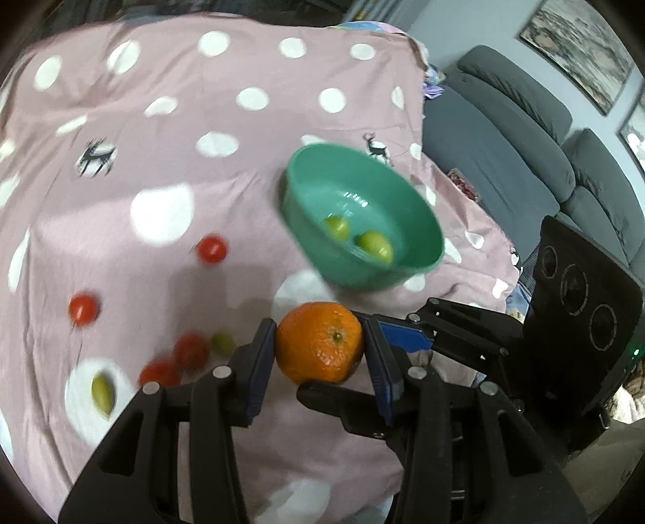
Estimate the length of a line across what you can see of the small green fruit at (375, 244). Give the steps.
Actual size ≈ 4.6 cm
Opposite edges: (361, 235), (393, 255)
Size in pixels = sqrt((393 - 361)^2 + (255 - 235)^2) = 38 px
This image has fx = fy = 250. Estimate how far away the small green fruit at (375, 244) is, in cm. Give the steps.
Depth = focal length * actual size / size in pixels = 250 * 4.6 / 38 = 30.3 cm
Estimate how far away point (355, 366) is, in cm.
10.5
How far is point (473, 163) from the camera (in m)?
0.635
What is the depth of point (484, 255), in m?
0.561
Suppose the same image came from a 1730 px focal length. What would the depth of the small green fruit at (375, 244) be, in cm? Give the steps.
Depth = focal length * actual size / size in pixels = 1730 * 4.6 / 38 = 209.4 cm
